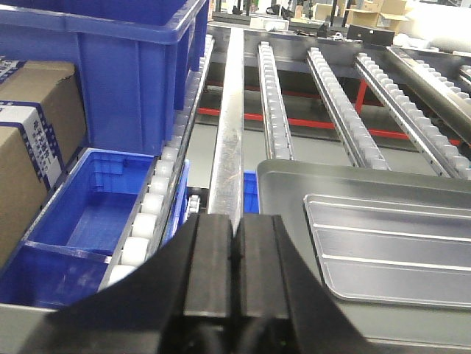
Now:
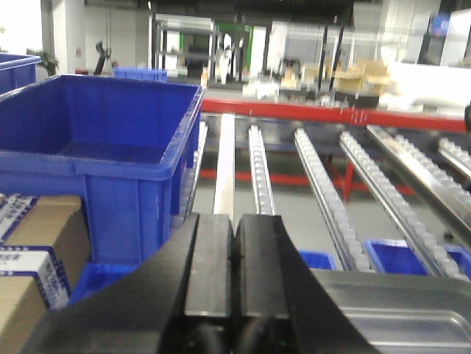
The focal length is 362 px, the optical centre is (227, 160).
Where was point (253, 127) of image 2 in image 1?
[263, 42]
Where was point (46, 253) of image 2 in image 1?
[34, 109]
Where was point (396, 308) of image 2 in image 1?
[414, 205]
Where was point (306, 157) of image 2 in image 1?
[320, 73]
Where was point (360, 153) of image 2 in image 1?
[378, 71]
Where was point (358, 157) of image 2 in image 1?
[376, 75]
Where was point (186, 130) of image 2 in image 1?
[194, 6]
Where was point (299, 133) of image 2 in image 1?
[314, 51]
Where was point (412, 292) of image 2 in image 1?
[432, 192]
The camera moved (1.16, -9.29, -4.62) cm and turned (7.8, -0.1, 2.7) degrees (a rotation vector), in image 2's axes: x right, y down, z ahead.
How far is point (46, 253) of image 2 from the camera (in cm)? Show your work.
In image 1: (34, 109)
Lens distortion: small
Corrected for the turn = (34, 109) rotated by (-7.8, 0.1, -2.7) degrees = (35, 168)
Shift in y = 168 - 253 = -85 px
Pixels from centre = 168 - 160 = 8 px
Depth = (focal length × move down - pixels from centre × move ahead) / shift = (362 × (-9.29) - 8 × (-4.62)) / (-85) = (-3362.98 - (-36.96)) / (-85) = -3326.02 / (-85) = 39.1 cm
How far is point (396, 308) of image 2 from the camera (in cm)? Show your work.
In image 1: (414, 205)
Lens distortion: small
Corrected for the turn = (414, 205) rotated by (-7.8, 0.1, -2.7) degrees = (423, 247)
Shift in y = 247 - 308 = -61 px
Pixels from centre = 247 - 160 = 87 px
Depth = (focal length × move down - pixels from centre × move ahead) / shift = (362 × (-9.29) - 87 × (-4.62)) / (-61) = (-3362.98 - (-401.94)) / (-61) = -2961.04 / (-61) = 48.5 cm
